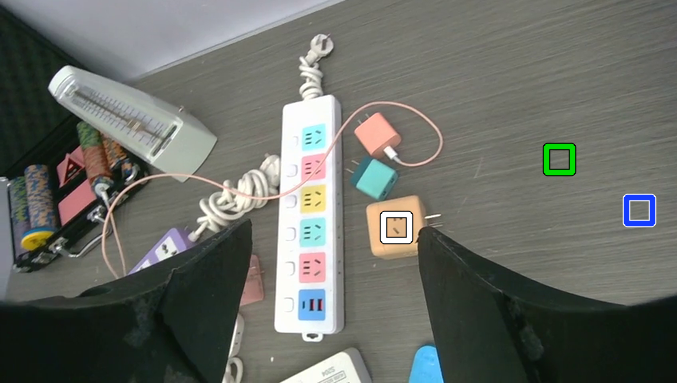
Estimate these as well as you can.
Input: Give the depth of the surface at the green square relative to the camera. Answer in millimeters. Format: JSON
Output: {"estimate_mm": 369}
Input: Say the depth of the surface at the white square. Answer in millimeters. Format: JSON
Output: {"estimate_mm": 354}
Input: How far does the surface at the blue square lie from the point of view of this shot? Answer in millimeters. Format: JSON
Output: {"estimate_mm": 331}
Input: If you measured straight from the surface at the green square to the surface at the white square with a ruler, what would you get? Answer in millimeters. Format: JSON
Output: {"estimate_mm": 192}
